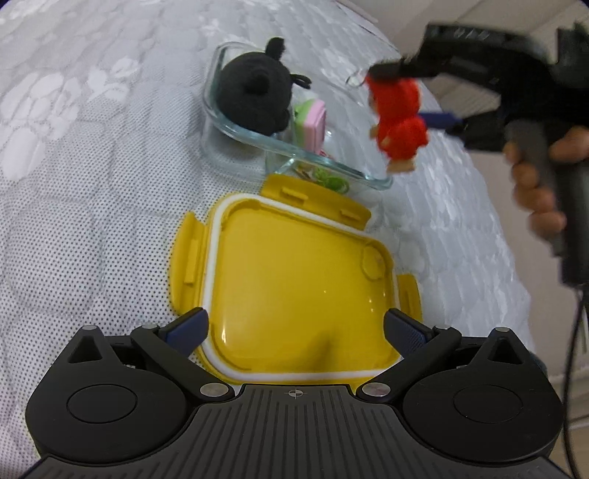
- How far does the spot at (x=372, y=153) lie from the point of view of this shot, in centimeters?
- 36.7 cm from the camera.
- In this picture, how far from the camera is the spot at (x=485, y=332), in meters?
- 0.369 m.
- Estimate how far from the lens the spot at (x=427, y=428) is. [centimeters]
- Roughly 4.4 cm from the viewpoint.
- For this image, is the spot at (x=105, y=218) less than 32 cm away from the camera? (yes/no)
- Yes
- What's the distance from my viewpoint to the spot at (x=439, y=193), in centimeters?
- Roughly 45.4 cm from the viewpoint.
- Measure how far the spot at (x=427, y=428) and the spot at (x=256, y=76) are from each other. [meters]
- Close to 0.219 m.
